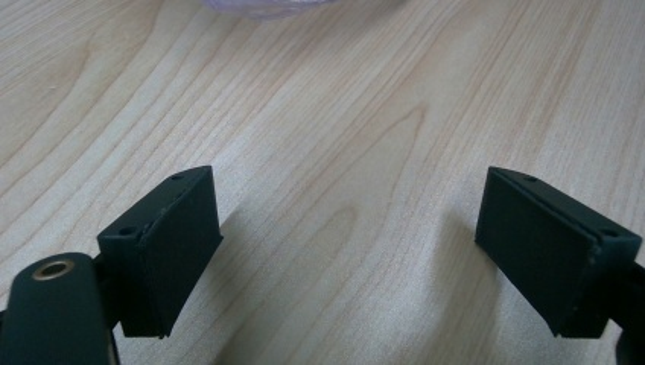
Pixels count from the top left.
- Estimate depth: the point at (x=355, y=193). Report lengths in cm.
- 11 centimetres
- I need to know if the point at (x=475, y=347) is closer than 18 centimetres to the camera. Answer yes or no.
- Yes
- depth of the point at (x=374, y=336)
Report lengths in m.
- 0.09 metres
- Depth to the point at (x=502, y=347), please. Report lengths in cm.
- 9 centimetres
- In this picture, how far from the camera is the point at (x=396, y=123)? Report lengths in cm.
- 12 centimetres
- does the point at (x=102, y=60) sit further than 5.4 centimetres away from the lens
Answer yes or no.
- Yes
